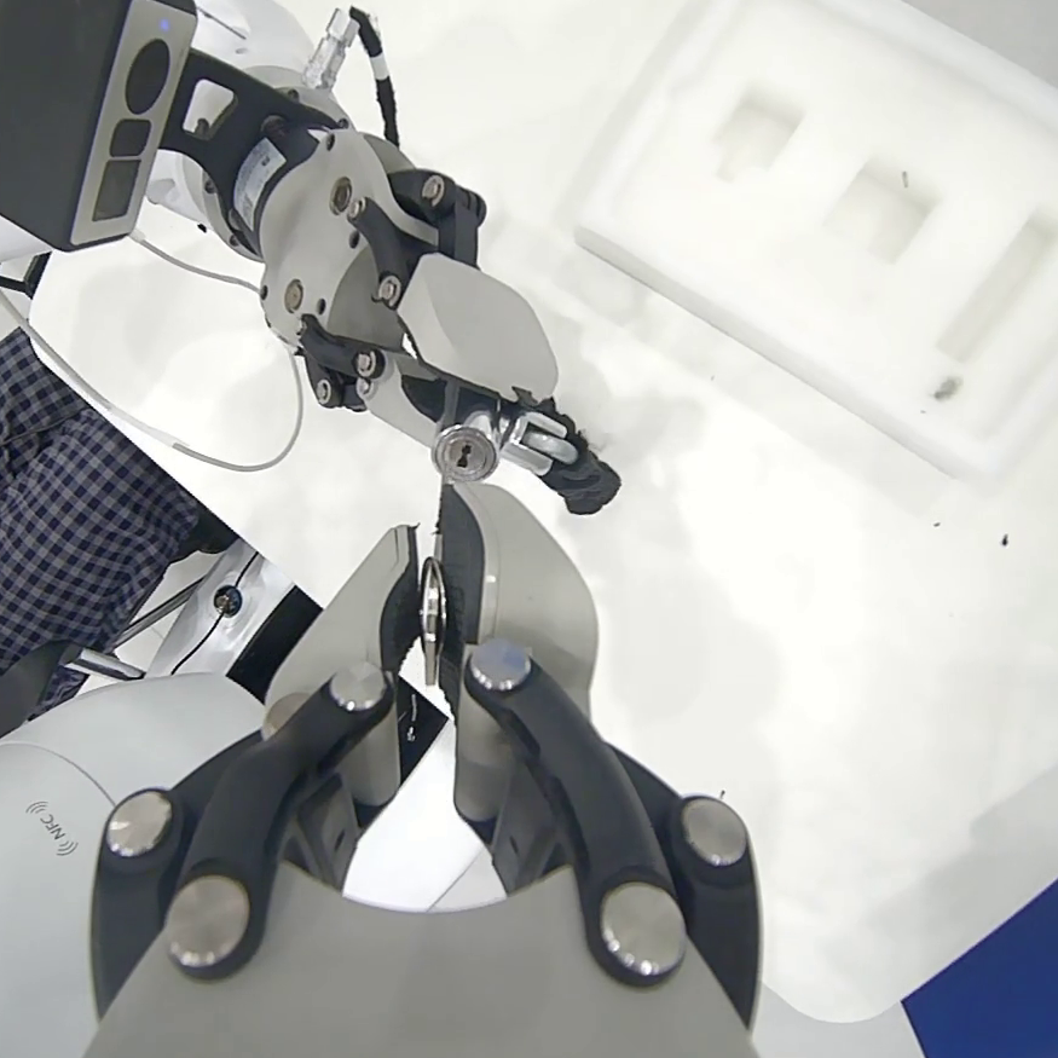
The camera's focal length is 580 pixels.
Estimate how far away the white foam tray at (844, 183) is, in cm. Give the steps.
True size ≈ 22.5 cm
Edges: (781, 364), (979, 46)
Size in the image = sqrt((979 - 781)^2 + (364 - 46)^2) = 375 px
Depth = focal length * true size / size in the image = 580 * 22.5 / 375 = 34.8 cm
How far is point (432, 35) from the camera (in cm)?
43.2
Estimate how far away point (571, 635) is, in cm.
10.0
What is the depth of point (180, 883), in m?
0.061
